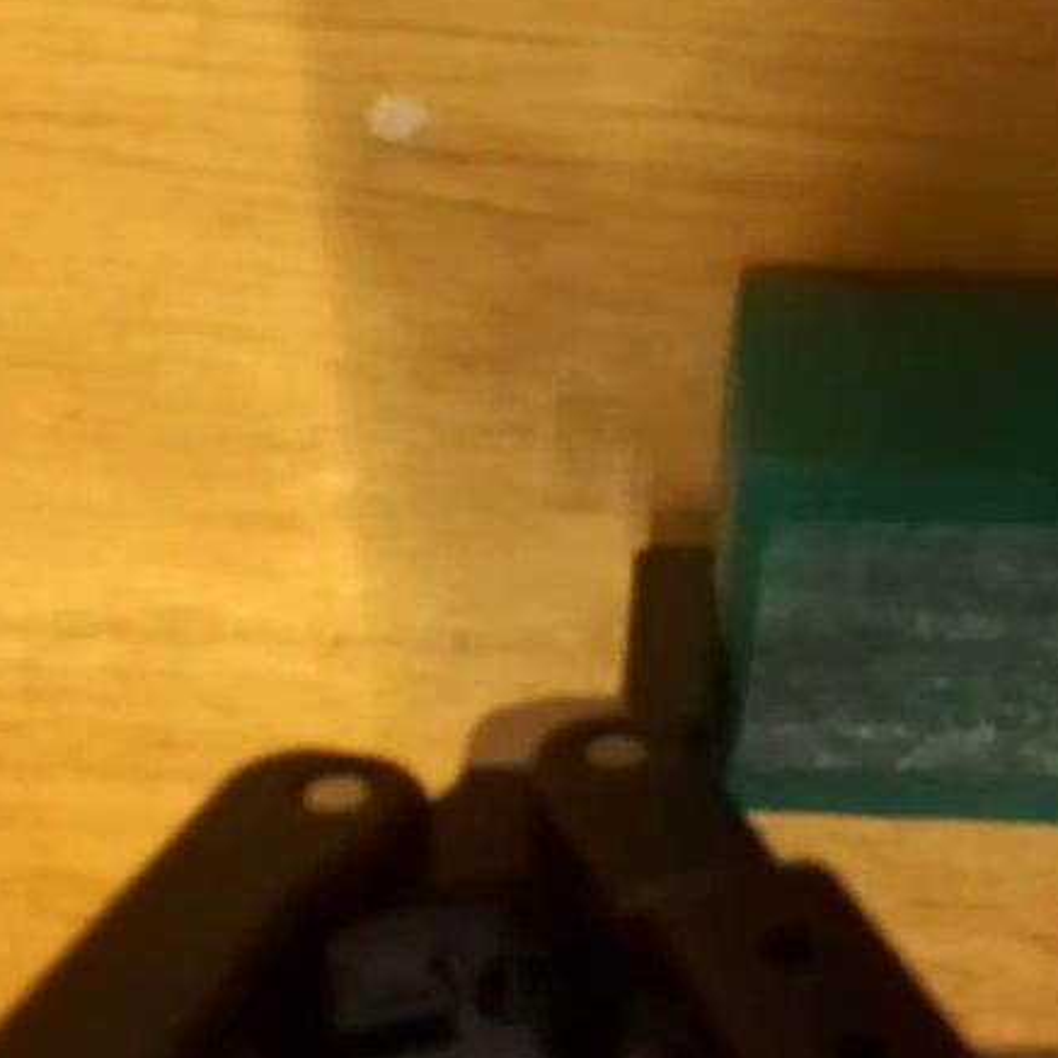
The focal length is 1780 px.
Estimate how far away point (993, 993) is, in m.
0.206
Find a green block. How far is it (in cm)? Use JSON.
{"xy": [1001, 473], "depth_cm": 13.1}
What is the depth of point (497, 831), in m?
0.123
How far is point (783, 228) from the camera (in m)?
0.153
